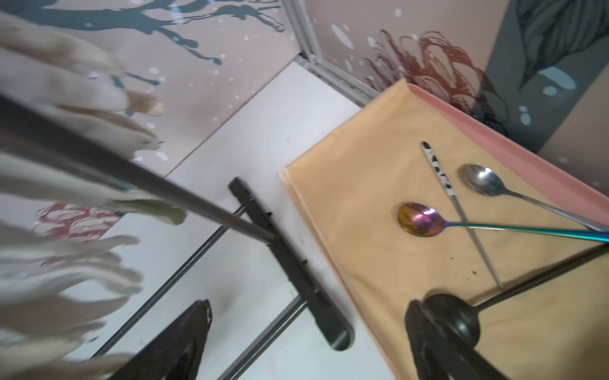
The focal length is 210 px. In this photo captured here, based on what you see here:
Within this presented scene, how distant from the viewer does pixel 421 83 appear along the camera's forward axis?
1.119ft

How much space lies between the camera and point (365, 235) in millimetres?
291

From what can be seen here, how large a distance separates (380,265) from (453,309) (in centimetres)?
8.1

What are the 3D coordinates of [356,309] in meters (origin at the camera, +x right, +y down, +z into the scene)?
(0.061, 0.136, 0.257)

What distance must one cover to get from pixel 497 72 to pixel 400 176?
0.148 meters

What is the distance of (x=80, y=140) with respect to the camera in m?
0.128

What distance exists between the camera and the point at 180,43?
0.457 m

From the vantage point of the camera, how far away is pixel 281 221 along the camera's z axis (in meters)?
0.361

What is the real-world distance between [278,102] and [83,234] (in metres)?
0.612

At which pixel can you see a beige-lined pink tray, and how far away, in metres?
(362, 165), 0.334 metres

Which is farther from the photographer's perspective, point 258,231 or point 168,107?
point 168,107

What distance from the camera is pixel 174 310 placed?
371mm

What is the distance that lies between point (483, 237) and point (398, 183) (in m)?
0.110

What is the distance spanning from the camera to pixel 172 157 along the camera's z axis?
57.2cm

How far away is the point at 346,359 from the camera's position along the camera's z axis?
0.250m

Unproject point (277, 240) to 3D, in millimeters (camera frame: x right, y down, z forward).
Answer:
(-44, 75, 329)

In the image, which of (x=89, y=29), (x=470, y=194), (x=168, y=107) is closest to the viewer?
(x=470, y=194)

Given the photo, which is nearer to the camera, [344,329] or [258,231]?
[344,329]
